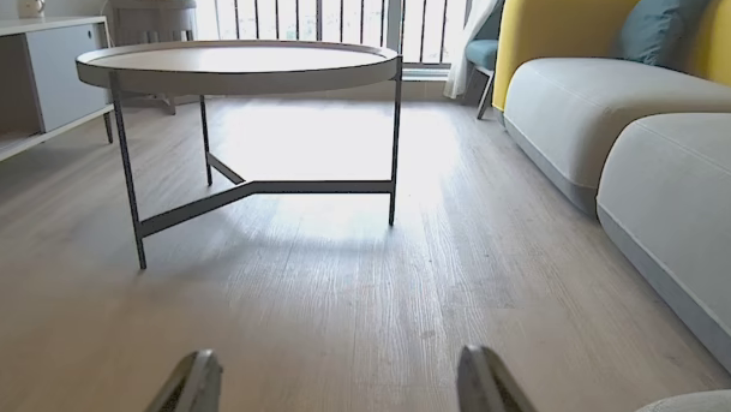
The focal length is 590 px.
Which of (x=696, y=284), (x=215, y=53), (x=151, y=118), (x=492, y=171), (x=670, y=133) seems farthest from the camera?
(x=151, y=118)

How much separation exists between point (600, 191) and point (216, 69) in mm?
960

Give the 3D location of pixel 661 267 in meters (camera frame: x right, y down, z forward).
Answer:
(0.575, 0.122, 1.179)

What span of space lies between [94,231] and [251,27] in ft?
7.640

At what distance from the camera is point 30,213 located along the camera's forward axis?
1.739 m

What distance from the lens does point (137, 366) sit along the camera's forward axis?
101.6cm

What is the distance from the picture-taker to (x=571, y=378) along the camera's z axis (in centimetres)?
100.2

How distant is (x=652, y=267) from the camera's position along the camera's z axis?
1232mm

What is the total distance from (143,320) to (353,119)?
1.863m

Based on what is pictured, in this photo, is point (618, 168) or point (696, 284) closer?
point (696, 284)

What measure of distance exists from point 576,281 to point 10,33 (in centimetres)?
169.6

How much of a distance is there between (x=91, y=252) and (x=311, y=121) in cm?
150.8

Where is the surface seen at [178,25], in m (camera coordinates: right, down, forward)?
(-0.970, -0.922, 3.132)

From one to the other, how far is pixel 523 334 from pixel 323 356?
38.4cm

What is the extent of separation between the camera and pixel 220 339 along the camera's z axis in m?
1.102

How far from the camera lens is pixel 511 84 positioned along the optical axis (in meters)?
2.549

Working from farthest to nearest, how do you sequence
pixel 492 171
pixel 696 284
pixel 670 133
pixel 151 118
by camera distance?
pixel 151 118
pixel 492 171
pixel 670 133
pixel 696 284

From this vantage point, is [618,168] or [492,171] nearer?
[618,168]

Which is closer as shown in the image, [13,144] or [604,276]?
[604,276]

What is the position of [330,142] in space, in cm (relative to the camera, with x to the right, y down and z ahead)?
(-14.4, -25.1, 246.8)

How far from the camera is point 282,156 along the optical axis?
228.2 cm

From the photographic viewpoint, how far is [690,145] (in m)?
1.194

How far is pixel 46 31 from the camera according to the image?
195.3 cm
